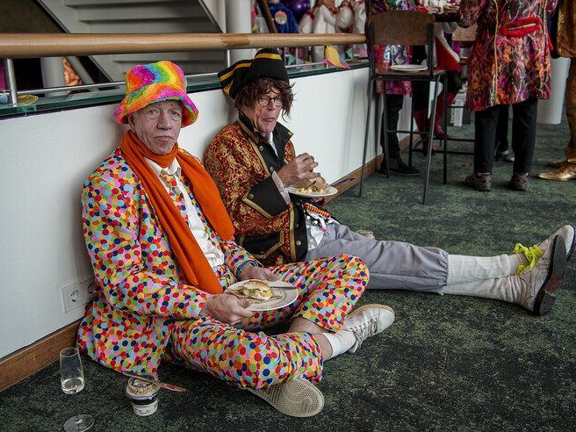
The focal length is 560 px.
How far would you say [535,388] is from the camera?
67.8 inches

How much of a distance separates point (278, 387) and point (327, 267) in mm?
526

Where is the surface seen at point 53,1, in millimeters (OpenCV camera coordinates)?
(-2162, -1976, 5132)

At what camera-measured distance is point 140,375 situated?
1726 mm

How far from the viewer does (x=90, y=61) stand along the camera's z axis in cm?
598

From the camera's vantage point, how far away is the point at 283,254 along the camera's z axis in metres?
2.23

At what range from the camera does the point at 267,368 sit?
1508mm

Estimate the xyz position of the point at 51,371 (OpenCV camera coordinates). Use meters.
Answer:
(-0.76, 0.50, 1.79)

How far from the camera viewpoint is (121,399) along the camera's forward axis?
5.42ft

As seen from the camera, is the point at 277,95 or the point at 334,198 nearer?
the point at 277,95

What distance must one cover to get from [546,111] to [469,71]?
3.31 metres

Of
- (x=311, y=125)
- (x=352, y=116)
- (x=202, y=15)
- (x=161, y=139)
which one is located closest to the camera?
(x=161, y=139)

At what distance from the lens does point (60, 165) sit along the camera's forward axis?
1714 millimetres

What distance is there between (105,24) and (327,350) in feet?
15.3

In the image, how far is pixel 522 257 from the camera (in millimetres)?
2252

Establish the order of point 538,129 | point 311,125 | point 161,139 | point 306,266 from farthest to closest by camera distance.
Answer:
1. point 538,129
2. point 311,125
3. point 306,266
4. point 161,139

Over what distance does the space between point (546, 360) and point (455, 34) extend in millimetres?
4182

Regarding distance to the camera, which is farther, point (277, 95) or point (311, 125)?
point (311, 125)

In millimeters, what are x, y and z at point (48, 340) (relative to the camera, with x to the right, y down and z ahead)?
(-769, 399, 1791)

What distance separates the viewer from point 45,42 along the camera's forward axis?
5.27 ft

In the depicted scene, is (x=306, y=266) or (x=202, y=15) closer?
(x=306, y=266)

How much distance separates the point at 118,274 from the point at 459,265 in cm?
136

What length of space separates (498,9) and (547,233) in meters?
1.39
